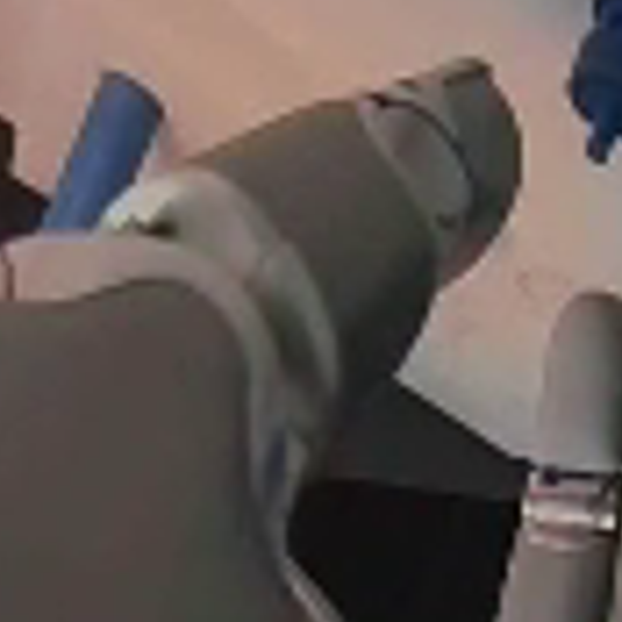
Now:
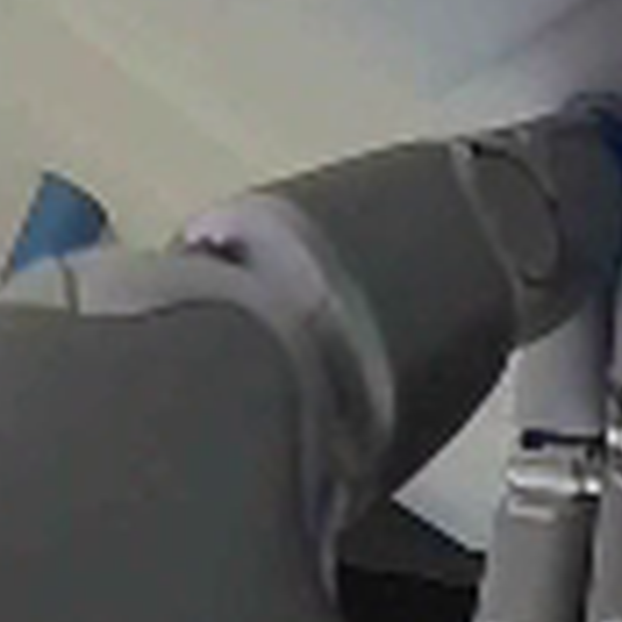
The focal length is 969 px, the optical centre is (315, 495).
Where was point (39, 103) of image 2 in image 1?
[104, 0]
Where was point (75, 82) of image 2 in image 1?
out of view
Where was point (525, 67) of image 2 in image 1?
out of view
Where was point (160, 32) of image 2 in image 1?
out of view
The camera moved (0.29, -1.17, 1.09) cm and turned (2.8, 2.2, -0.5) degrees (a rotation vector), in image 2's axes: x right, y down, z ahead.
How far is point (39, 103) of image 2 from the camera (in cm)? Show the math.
Same point in image 1: (104, 0)
Lens distortion: too large to triangulate
Depth ≈ 17.2 cm
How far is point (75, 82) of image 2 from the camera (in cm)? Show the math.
Same point in image 1: out of view, so can't triangulate
Depth ≈ 16.4 cm
